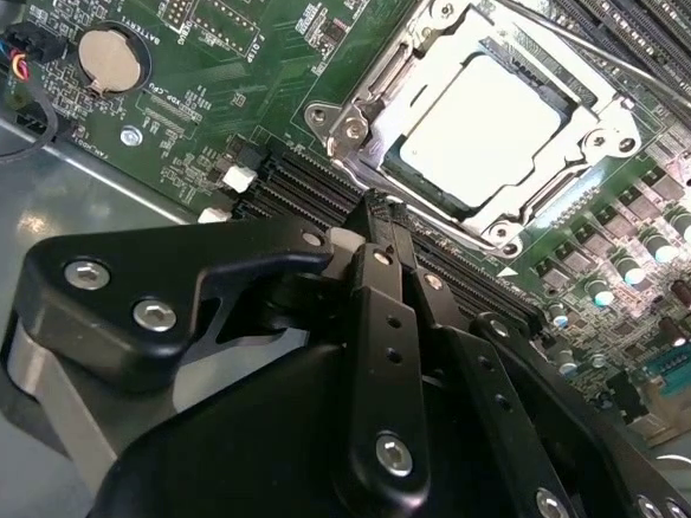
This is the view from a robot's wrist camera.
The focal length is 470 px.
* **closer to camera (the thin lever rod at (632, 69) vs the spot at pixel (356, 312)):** spot at pixel (356, 312)
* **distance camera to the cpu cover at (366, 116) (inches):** 6
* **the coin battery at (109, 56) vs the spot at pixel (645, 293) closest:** coin battery at (109, 56)
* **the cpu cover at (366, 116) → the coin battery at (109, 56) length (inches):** 3
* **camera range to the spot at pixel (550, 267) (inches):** 7
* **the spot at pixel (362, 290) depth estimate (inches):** 4
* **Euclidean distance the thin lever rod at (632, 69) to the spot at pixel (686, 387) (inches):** 6
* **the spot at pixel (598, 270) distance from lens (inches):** 8
